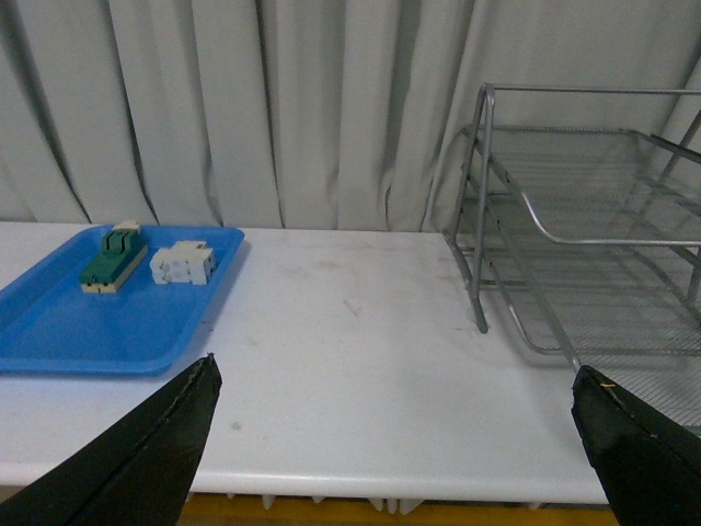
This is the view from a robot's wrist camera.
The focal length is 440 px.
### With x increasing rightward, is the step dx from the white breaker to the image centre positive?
yes

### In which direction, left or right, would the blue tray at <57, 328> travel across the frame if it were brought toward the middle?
right

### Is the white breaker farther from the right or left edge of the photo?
right

